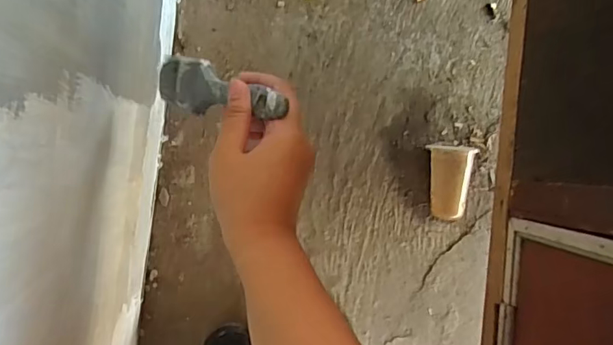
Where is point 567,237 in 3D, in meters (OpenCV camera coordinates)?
(0.274, 0.068, 0.532)

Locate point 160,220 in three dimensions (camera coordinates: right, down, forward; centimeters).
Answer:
(-27.1, 8.9, 93.5)

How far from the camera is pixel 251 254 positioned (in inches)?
13.76

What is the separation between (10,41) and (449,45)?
2.741 ft

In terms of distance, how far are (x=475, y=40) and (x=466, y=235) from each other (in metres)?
0.39

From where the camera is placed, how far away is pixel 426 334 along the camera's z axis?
1.00m

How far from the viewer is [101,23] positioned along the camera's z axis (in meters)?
0.50

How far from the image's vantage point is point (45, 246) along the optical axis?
41.9 cm

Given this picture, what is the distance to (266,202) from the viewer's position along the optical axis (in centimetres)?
35.6

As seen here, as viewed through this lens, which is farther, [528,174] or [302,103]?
[302,103]

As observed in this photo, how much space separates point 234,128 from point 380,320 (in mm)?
718

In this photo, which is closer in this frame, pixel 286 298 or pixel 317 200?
pixel 286 298

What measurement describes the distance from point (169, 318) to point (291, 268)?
689mm

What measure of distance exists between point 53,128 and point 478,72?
2.706ft

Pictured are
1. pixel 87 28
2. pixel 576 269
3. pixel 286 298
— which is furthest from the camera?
pixel 576 269

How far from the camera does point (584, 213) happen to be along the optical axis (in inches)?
19.79

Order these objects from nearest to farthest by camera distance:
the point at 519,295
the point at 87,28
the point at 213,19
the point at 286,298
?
the point at 286,298 < the point at 87,28 < the point at 519,295 < the point at 213,19

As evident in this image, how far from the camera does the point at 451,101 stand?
1.00 m

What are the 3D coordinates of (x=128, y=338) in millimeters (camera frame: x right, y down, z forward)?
(-299, 281, 852)

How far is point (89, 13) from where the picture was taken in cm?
46.4

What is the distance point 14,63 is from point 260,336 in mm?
241

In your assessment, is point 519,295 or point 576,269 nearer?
point 576,269

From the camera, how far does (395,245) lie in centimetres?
98.3
